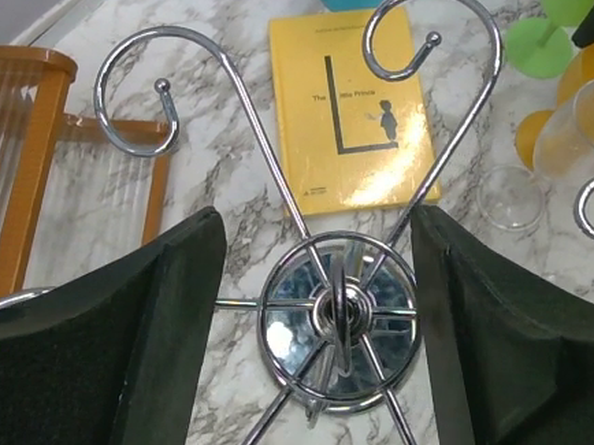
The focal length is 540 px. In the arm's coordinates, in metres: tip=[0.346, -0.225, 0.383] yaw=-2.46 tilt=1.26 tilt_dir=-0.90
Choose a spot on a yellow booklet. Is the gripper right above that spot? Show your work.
Yellow booklet: at (355, 129)
Spot straight below the gripper: (329, 322)
Offset right in the image ~ 0.026 m
Offset up in the image ~ 0.181 m
Image right, in the arm's axes = (cos(yaw), sin(yaw)) = (cos(-2.46), sin(-2.46)) = (-0.777, -0.630)
Image up, in the arm's axes = (-sin(yaw), cos(yaw)) = (0.630, -0.777)
Move = offset right * image right + offset up * image up = 0.026 * (-0.777, -0.630) + 0.181 * (0.630, -0.777) = (0.094, -0.157) m
Target = tip + move = (0.346, -0.225) + (0.094, -0.157) = (0.440, -0.382) m
Length of the move = sqrt(0.094**2 + (-0.157)**2) = 0.183 m
Lined up (within 0.02 m)? 0.183 >= 0.02, so no
